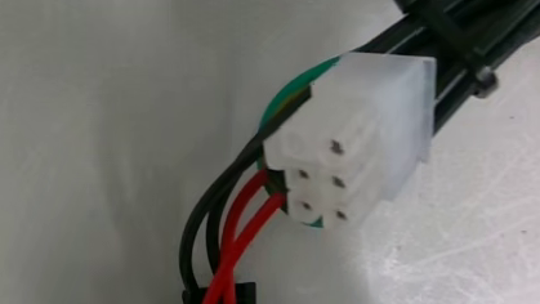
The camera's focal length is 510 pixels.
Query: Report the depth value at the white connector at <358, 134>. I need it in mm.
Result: 52
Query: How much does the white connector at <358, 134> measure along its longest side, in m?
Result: 0.024
